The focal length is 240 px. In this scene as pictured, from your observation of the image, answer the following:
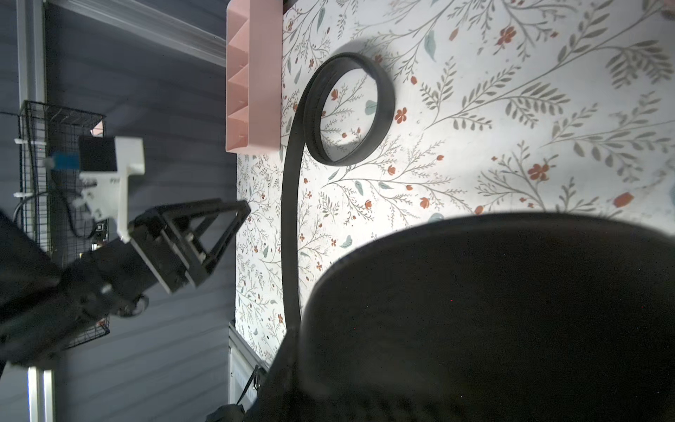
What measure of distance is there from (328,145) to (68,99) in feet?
1.713

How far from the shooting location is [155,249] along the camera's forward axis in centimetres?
21.6

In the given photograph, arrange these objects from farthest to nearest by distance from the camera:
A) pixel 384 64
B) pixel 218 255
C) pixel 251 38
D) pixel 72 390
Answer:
pixel 72 390 → pixel 251 38 → pixel 384 64 → pixel 218 255

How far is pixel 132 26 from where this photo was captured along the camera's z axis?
504mm

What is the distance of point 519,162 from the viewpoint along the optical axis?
0.664 feet

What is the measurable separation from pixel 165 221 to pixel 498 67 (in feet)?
1.063

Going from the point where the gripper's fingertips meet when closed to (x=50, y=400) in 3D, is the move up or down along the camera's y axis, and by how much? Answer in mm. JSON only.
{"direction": "down", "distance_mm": 316}

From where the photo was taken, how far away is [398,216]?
29.0 cm

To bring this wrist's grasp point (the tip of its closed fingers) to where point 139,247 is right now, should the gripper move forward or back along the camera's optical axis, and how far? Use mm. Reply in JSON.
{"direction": "forward", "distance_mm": 115}

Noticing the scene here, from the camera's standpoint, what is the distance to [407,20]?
0.915 feet

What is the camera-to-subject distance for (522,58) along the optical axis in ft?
0.658

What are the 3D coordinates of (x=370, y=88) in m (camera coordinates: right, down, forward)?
(0.059, -0.149, 0.321)

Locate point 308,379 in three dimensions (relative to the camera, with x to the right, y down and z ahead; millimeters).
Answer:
(-5, 45, 67)

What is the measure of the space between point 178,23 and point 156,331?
2.292 feet

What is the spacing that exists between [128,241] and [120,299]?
51 mm

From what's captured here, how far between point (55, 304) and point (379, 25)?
429 millimetres

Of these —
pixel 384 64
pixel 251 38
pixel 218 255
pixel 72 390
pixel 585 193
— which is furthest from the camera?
pixel 72 390

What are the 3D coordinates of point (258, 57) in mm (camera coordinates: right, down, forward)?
(-130, -265, 451)

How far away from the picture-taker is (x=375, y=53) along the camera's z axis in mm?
312

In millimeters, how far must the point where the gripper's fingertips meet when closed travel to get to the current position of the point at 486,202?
201

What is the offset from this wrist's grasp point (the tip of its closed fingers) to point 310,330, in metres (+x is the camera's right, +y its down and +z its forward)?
(-0.006, -0.014, -0.020)

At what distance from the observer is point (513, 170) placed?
206 millimetres

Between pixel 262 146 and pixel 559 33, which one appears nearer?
pixel 559 33

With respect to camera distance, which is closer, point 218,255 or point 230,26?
point 218,255

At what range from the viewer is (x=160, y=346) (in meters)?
0.604

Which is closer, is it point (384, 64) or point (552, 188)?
point (552, 188)

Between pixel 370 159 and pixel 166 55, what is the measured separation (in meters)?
0.571
